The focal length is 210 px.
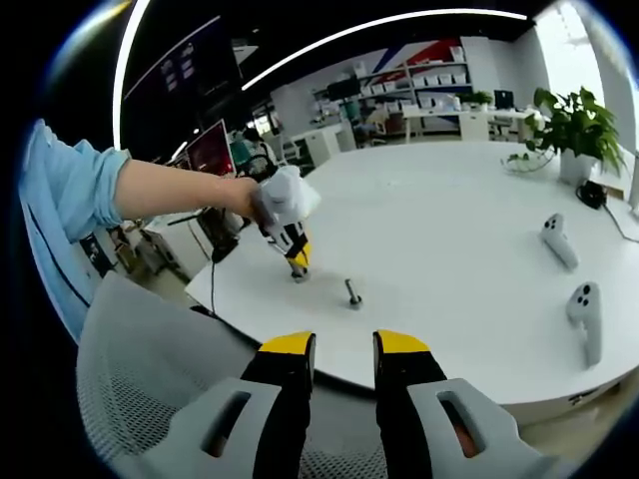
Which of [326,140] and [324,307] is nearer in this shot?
[324,307]

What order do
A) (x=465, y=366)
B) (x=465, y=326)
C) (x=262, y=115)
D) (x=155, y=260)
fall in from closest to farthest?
1. (x=465, y=366)
2. (x=465, y=326)
3. (x=155, y=260)
4. (x=262, y=115)

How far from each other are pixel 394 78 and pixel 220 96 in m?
4.26

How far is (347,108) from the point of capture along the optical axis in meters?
3.52

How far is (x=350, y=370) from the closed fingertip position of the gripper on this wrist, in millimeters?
165

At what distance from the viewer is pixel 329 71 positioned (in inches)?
168.11

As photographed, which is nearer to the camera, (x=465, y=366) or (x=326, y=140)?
(x=465, y=366)

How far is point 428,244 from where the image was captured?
39.1 cm

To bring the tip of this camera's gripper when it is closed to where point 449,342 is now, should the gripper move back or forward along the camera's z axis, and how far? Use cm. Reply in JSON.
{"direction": "forward", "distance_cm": 9.8}

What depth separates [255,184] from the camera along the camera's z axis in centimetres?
29.6

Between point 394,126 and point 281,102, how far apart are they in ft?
10.80

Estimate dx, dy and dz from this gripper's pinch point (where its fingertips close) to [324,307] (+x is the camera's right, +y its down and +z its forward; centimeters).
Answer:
(-2.9, 6.1, 22.0)

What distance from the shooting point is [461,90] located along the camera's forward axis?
317.8 cm

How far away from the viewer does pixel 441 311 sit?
0.27m

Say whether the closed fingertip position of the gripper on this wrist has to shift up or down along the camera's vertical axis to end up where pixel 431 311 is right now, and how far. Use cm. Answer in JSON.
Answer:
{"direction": "down", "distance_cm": 5.1}

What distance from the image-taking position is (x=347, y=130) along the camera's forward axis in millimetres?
3677

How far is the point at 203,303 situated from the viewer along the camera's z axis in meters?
0.46

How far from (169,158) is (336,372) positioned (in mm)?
6378

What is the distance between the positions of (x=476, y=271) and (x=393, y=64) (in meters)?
5.53

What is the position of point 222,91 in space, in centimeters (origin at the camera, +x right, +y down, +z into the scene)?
(-276.9, -364.0, 367.3)

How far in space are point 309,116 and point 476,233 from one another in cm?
598.7

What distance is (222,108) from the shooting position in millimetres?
3957

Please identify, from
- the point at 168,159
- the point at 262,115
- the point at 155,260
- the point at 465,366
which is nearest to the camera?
the point at 465,366

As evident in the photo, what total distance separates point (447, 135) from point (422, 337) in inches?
204.48

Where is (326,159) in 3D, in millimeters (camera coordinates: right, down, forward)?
(-140, -1388, 3464)

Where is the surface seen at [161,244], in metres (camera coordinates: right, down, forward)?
(-2.223, 0.068, 2.028)

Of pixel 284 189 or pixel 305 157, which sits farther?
pixel 305 157
